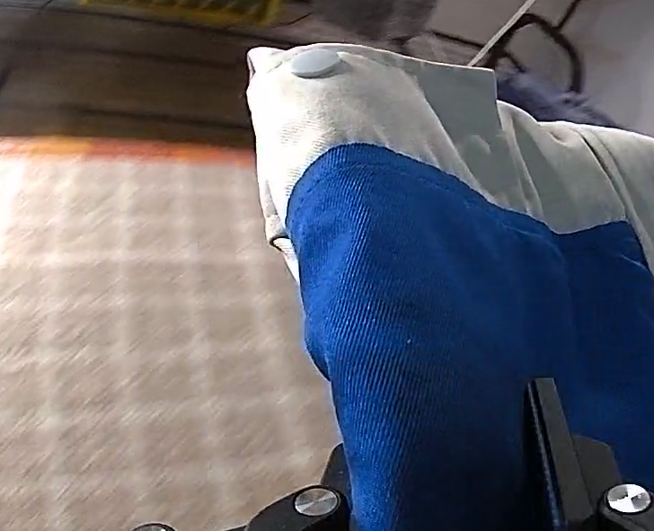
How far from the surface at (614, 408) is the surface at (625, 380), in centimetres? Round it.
1 cm
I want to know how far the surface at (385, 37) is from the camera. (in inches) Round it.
32 in
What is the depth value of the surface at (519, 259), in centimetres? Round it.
13 cm
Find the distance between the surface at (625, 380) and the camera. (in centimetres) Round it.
13 cm
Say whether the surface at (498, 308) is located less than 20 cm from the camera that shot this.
Yes
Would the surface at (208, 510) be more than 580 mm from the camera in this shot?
No
